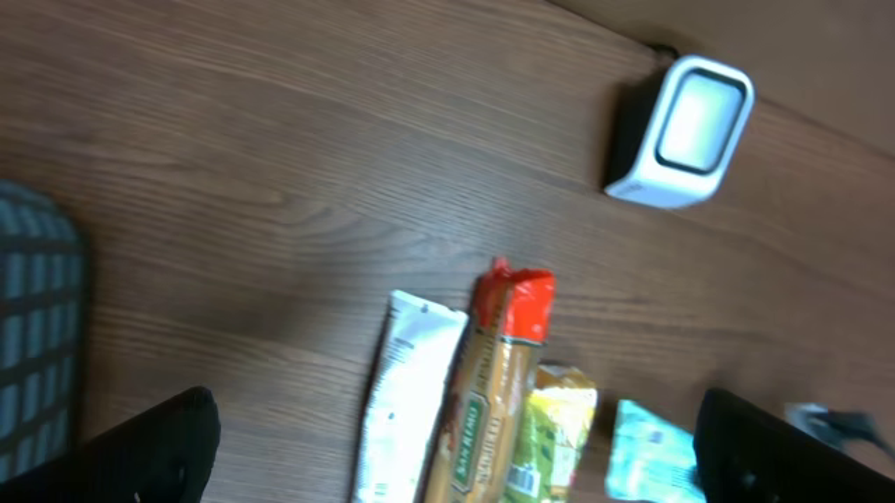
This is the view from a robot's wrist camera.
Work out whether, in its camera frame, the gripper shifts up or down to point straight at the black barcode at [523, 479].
Down.
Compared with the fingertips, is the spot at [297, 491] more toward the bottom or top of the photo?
Bottom.
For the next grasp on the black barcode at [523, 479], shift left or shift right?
Right.
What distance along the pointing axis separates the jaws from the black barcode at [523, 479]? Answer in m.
~0.193 m.
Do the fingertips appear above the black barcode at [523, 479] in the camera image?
Yes.
